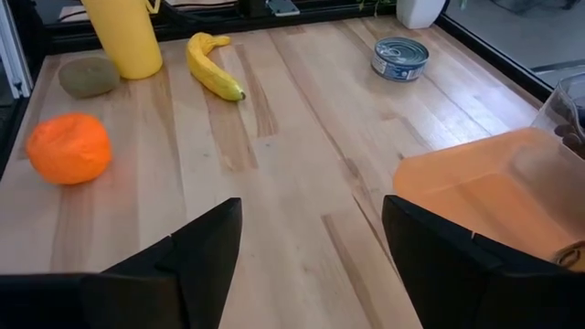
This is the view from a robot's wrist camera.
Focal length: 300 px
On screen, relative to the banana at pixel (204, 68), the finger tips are lower.
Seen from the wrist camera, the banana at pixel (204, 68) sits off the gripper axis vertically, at 3.1 cm up.
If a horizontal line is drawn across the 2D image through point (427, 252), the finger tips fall above it.
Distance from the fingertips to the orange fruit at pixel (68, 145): 29.0 cm.
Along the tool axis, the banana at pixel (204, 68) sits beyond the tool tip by 34.8 cm.
